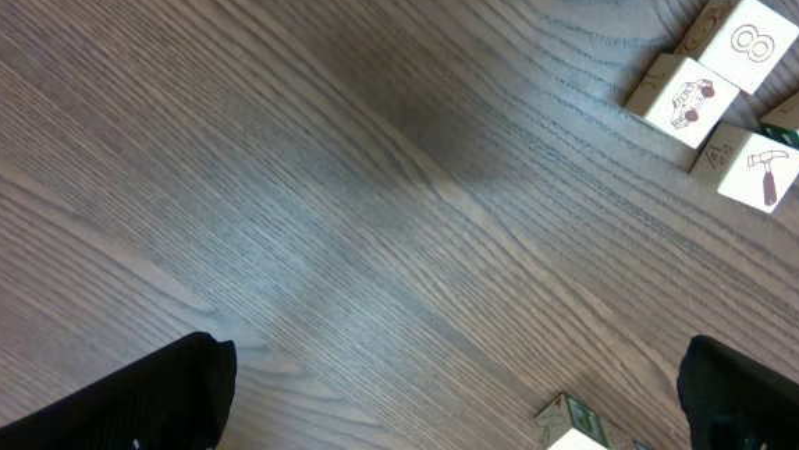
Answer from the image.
Moving a pointer leftward across the image, is the numbered cube at pixel 741,36 reached after the pale cube at pixel 568,429?
No.
Which arrow key, left or right, moves a cursor on this image from the numbered cube at pixel 741,36 toward the pale cube at pixel 568,429?
Left.
Rotate this image 180 degrees: would the numbered cube at pixel 741,36 then appear higher than the pale cube at pixel 568,429?
No.
